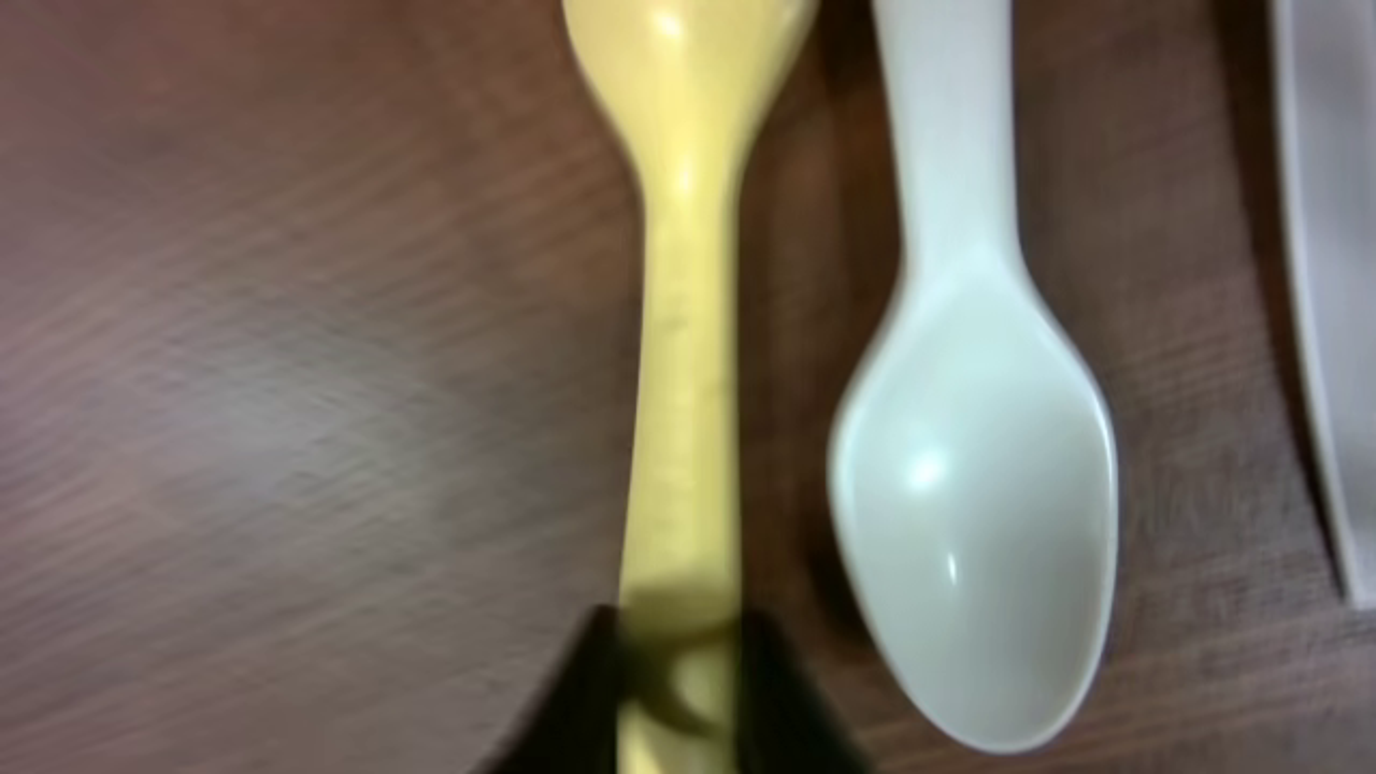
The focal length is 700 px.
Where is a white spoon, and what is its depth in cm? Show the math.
Position in the image: (972, 441)
Edges: (858, 376), (1088, 376)
Apparent size = 1088 − 858 = 230 px
Physical size ≈ 2.6 cm
Distance from the camera = focal length × physical size ÷ apparent size = 700 × 2.6 ÷ 230 = 7.9 cm
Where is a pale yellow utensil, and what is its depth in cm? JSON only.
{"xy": [684, 61], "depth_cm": 7.5}
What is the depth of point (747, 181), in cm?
9.2
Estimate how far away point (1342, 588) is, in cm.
8.7
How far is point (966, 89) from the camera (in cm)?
7.4
